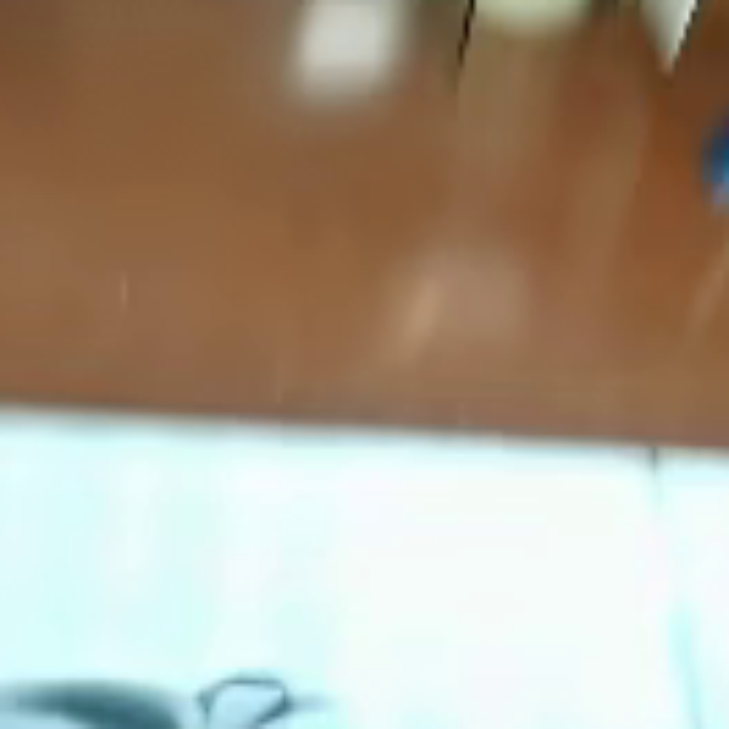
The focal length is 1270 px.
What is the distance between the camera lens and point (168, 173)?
0.951 meters

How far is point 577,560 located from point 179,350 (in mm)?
287

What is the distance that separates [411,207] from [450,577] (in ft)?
1.061

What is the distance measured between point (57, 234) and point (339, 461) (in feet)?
0.895

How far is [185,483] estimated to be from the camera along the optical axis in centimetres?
76.3

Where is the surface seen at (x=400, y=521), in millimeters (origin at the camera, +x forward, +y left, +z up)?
(766, -22, -95)

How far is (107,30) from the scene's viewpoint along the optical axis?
1.060 metres

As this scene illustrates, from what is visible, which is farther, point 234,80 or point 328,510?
point 234,80

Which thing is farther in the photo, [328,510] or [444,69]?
[444,69]

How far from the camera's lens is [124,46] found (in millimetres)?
1047

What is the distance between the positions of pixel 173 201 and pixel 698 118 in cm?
42.8

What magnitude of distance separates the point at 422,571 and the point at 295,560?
7.5 centimetres

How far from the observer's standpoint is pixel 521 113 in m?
1.051

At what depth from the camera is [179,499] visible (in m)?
0.754

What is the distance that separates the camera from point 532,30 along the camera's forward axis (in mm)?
1130

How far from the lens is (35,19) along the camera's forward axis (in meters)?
1.057

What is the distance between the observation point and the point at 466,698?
689mm

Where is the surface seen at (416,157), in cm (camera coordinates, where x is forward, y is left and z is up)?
(100.0, -3.8, 15.6)

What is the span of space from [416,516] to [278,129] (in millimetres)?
370

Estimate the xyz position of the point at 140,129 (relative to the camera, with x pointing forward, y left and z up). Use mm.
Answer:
(981, 171, 179)
